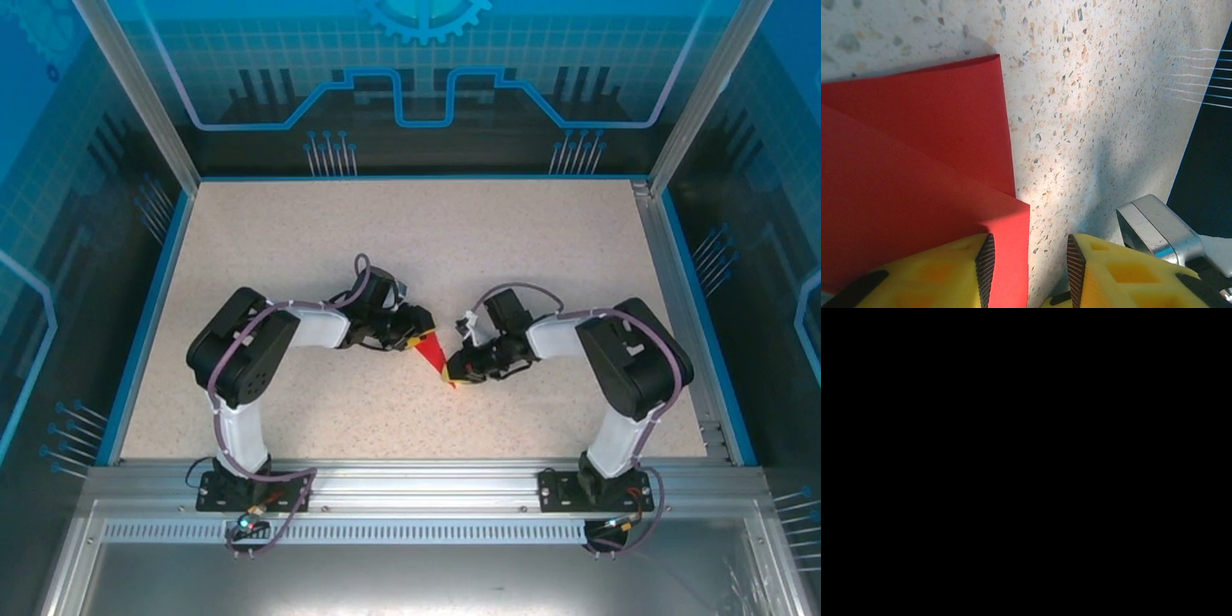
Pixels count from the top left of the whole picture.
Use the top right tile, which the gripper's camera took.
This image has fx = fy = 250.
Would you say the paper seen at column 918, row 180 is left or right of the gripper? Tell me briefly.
Relative to my fingers, the paper seen at column 918, row 180 is on my left.

